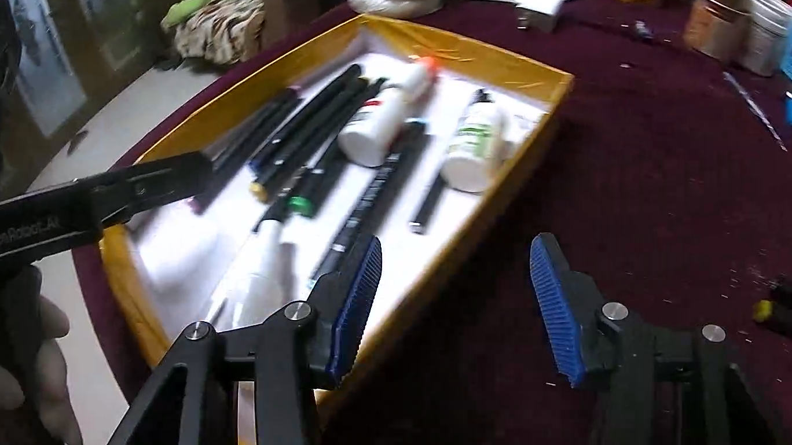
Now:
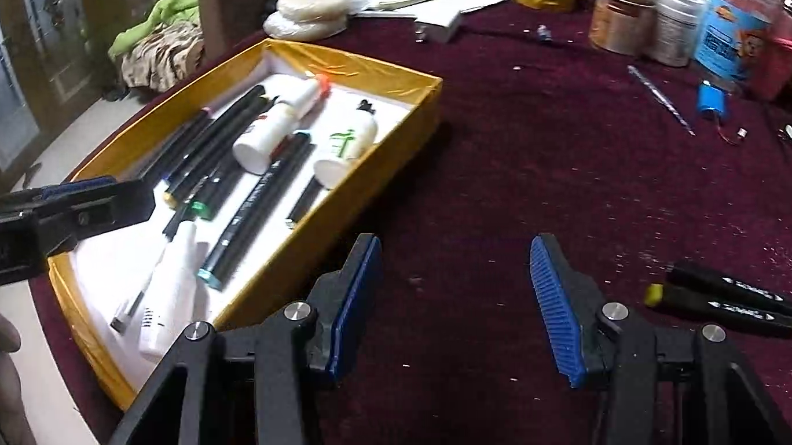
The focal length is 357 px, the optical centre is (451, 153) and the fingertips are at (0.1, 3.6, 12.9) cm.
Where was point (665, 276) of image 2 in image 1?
[769, 292]
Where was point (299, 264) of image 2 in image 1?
[443, 277]
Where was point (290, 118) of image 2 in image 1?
[405, 105]
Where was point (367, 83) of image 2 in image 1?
[482, 70]
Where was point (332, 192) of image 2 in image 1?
[483, 197]
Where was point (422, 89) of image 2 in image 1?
[550, 84]
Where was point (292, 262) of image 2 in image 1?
[438, 276]
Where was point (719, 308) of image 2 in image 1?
out of view
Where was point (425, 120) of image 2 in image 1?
[555, 119]
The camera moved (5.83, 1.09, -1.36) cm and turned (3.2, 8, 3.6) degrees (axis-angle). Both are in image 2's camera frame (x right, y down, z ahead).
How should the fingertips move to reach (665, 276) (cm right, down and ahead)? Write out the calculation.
In image 1: (769, 292)
Lens distortion: too large to triangulate
Estimated depth ≈ 19.6 cm
Right of the camera ≈ 14.2 cm
Down from the camera ≈ 8.2 cm
From the fingertips = (right, down, depth) − fingertips = (14.2, 8.2, 19.6) − (0.1, 3.6, 12.9) = (14.1, 4.6, 6.7) cm
Between the fingers? no
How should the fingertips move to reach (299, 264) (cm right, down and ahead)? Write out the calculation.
In image 1: (443, 277)
Lens distortion: too large to triangulate
Estimated depth ≈ 17.2 cm
Right of the camera ≈ -8.2 cm
Down from the camera ≈ 5.9 cm
From the fingertips = (right, down, depth) − fingertips = (-8.2, 5.9, 17.2) − (0.1, 3.6, 12.9) = (-8.3, 2.3, 4.3) cm
Between the fingers? no
